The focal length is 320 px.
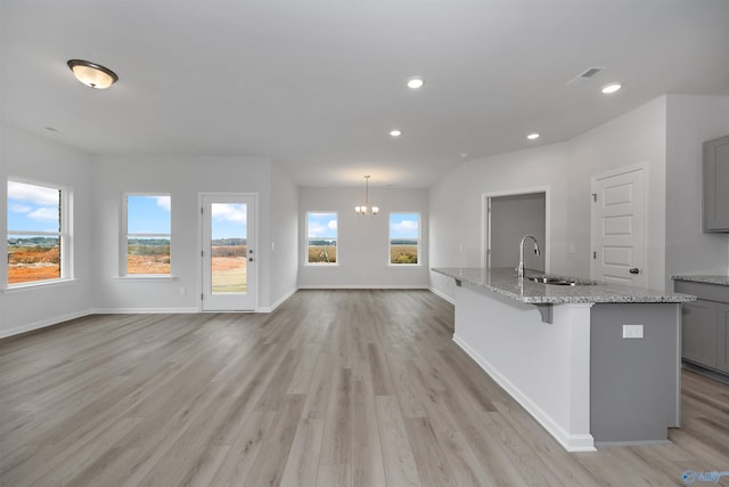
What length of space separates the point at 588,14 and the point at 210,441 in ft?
12.3

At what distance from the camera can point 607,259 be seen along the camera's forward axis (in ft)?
13.5

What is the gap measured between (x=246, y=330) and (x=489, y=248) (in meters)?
4.26

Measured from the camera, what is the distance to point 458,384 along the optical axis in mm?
2861

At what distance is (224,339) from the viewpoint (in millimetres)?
4203

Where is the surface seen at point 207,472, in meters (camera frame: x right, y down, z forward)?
(-0.88, 1.29, 1.77)

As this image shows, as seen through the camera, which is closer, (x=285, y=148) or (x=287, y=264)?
(x=285, y=148)

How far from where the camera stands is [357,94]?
322cm

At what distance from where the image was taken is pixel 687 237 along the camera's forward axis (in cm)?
336

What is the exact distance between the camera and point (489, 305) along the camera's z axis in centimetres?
317

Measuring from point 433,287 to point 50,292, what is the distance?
7409 mm

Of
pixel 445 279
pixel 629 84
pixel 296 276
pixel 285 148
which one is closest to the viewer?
pixel 629 84

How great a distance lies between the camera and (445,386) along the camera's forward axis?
2.83 metres

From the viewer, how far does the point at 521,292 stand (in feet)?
6.86

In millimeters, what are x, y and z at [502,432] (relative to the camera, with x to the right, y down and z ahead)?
(940, 1284, 2145)

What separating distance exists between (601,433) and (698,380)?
189 cm

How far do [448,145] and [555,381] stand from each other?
3.74m

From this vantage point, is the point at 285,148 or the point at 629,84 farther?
the point at 285,148

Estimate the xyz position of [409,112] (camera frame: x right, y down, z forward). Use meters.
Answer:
(0.52, -1.52, 3.67)

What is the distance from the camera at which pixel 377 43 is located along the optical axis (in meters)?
2.41

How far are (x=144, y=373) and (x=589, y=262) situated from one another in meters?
5.58

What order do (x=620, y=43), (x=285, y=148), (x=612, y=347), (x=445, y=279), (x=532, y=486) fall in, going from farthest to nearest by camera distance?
(x=445, y=279) → (x=285, y=148) → (x=620, y=43) → (x=612, y=347) → (x=532, y=486)

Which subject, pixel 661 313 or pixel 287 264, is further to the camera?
pixel 287 264
